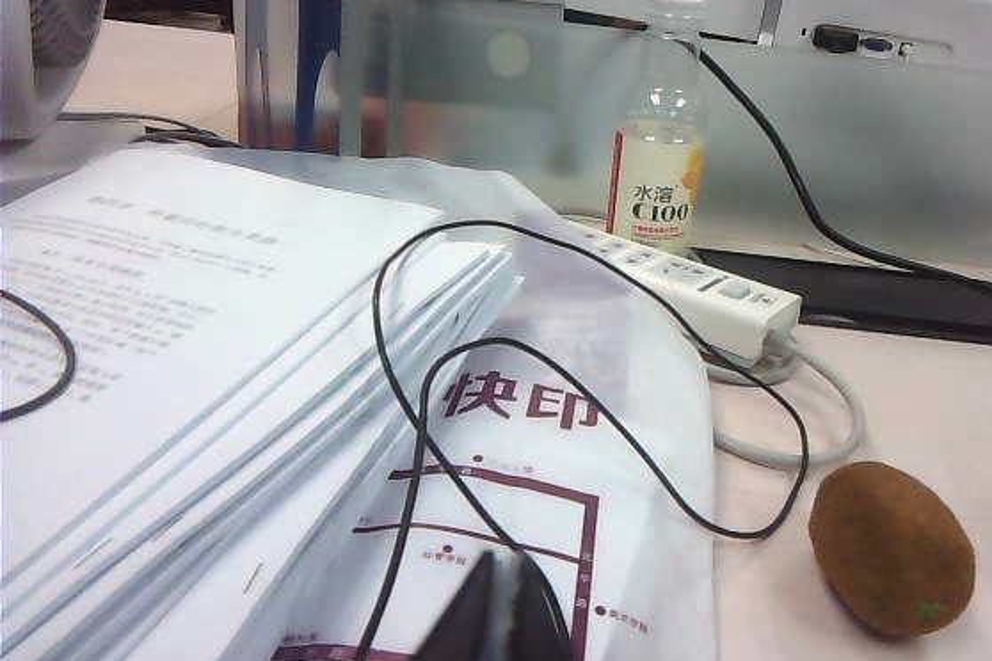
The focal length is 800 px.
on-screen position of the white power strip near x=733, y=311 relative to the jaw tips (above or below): Above.
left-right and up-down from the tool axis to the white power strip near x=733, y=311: Right by 9.4 cm; down by 18.6 cm.
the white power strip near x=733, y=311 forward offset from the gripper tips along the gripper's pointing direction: 33.3 cm.
